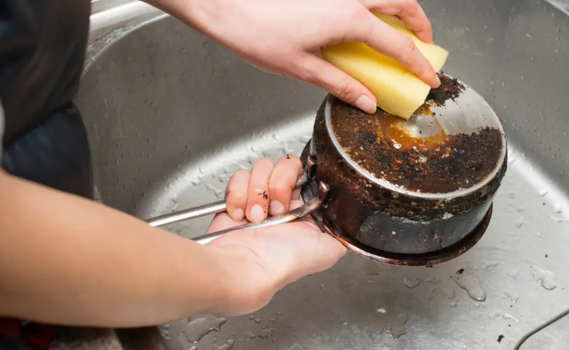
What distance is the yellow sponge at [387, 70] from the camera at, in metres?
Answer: roughly 0.610 metres
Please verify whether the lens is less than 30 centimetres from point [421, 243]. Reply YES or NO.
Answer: NO
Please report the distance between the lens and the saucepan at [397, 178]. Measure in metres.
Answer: roughly 0.575 metres
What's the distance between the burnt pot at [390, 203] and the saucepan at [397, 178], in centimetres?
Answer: roughly 1.9 centimetres
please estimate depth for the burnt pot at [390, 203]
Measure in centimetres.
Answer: roughly 57.0 centimetres
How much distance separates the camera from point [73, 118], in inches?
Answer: roughly 24.0 inches
